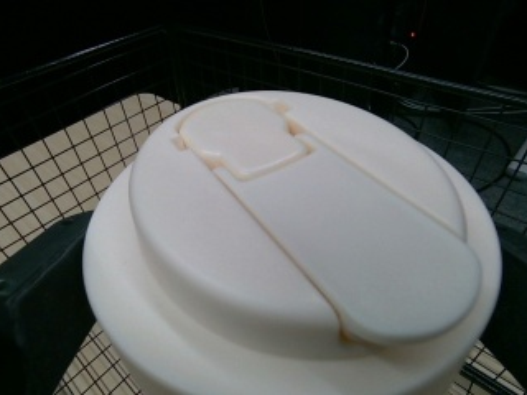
Q: How wide do my fingers need to spread to hold the lid? I need it in cm.
A: approximately 5.8 cm
Q: Need depth of the lid from the camera. I need it in cm.
A: approximately 6.2 cm
